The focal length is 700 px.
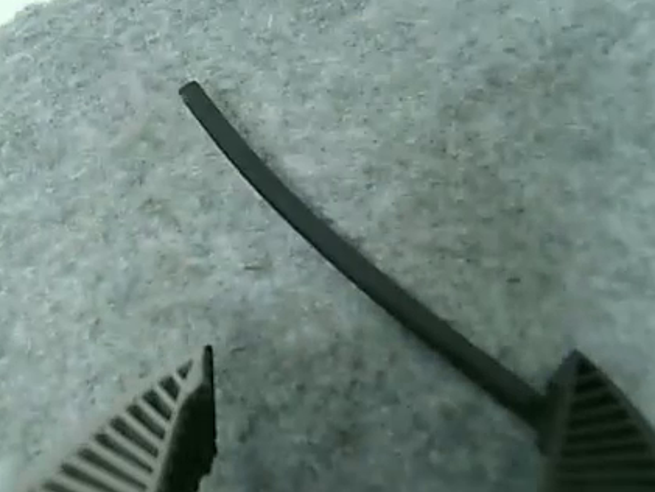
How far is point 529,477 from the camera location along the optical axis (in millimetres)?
131

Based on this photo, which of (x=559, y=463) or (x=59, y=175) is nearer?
(x=559, y=463)

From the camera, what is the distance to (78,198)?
0.171 m

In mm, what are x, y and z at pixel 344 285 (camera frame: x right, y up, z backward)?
(4, -9, -150)

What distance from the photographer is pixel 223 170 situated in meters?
0.166

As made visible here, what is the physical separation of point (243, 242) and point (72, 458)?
0.242 feet

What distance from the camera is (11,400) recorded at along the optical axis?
15.4cm

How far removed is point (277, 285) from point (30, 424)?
0.063 meters

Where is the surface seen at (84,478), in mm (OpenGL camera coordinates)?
(-32, -31, -90)

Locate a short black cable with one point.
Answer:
(335, 254)

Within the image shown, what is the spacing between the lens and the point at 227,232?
160mm

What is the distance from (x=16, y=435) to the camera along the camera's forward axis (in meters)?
0.151

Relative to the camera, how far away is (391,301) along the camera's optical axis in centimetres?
14.5

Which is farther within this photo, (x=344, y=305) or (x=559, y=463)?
(x=344, y=305)

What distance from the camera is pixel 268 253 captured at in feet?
0.513

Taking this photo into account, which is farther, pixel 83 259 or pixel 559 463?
pixel 83 259

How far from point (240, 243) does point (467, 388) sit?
58 millimetres
